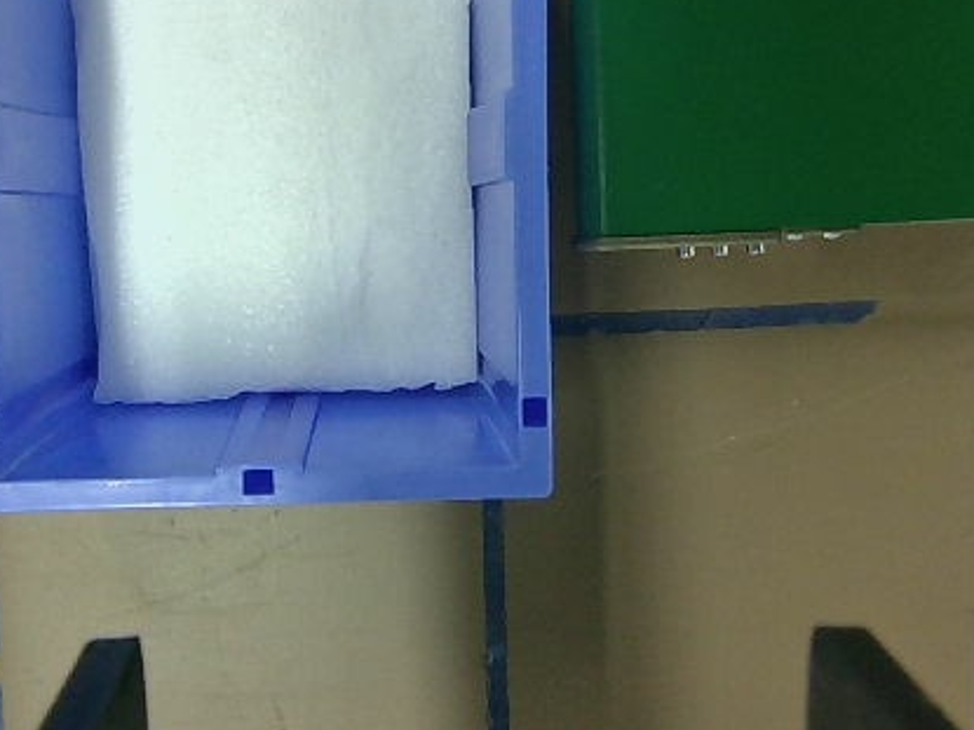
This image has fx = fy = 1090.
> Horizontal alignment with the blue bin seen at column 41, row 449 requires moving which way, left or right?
Looks like left.
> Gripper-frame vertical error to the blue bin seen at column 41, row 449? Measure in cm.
It's 3.6 centimetres down in the gripper's frame.
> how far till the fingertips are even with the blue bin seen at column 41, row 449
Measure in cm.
Looks like 24.1 centimetres.
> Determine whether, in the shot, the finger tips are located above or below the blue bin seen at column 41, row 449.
The finger tips appear below the blue bin seen at column 41, row 449 in the shot.
